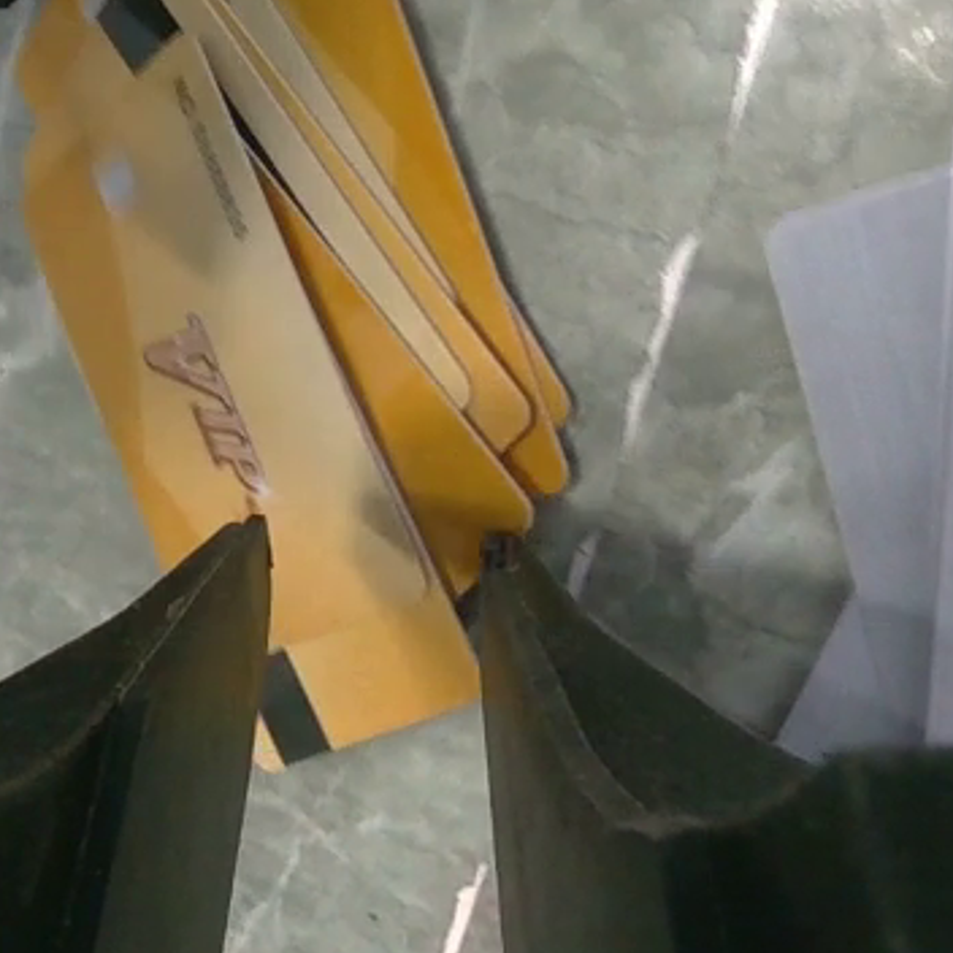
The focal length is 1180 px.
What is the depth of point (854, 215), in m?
0.116
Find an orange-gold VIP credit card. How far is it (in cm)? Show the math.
Location: (204, 353)
Opposite edges: (89, 101), (375, 735)
Apparent size = sqrt((375 - 89)**2 + (735 - 101)**2) = 696 px
Real size ~ 10.7 cm
Distance from the camera = focal length * real size / apparent size = 1180 * 10.7 / 696 = 18.1 cm
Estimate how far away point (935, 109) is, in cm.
11.3
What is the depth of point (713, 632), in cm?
14.0
